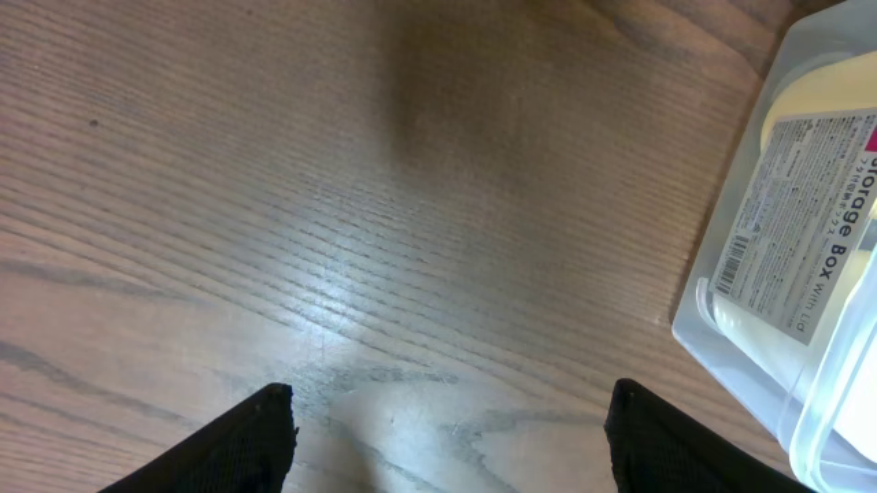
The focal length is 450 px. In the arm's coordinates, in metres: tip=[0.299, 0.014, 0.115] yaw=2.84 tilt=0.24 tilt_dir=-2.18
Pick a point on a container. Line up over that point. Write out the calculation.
Container: pixel (800, 274)
Spot straight below the gripper: (421, 260)
Gap right in the picture ≈ 0.137 m
Gap up in the picture ≈ 0.011 m (measured parallel to the ground, though from here the point appears below the landing spot)
Picture right, in the arm's axes = (cos(yaw), sin(yaw)) = (cos(2.84), sin(2.84)) = (-0.955, 0.297)
Picture up, in the arm's axes = (-sin(yaw), cos(yaw)) = (-0.297, -0.955)
Move = gap right × picture right + gap up × picture up = 0.137 × (-0.955, 0.297) + 0.011 × (-0.297, -0.955) = (-0.134, 0.030) m
New position = tip + move = (0.299, 0.014) + (-0.134, 0.030) = (0.165, 0.044) m
Length of the move = √((-0.134)² + 0.030²) = 0.137 m
Lined up before moving (within 0.02 m)? 0.137 ≥ 0.02, so no
